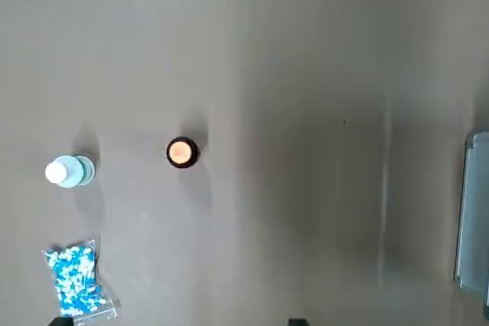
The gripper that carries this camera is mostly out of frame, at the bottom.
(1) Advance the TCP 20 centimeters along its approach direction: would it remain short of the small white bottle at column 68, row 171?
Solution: Yes
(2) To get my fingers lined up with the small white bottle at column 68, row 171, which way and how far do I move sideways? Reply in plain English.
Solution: The lateral offset of the small white bottle at column 68, row 171 from the gripper fingertips is 18.2 centimeters to the left.
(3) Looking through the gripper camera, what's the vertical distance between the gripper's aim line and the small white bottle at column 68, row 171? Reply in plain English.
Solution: To line the gripper up with the small white bottle at column 68, row 171 in its own frame, it must move 5.6 centimeters up.
